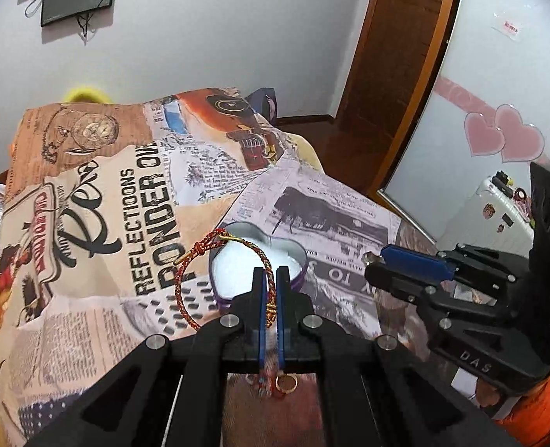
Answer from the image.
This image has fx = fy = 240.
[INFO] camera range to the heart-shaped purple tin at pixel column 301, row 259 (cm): 23.8
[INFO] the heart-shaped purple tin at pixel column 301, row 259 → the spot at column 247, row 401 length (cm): 14.5
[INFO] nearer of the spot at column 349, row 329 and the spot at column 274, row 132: spot at column 349, row 329
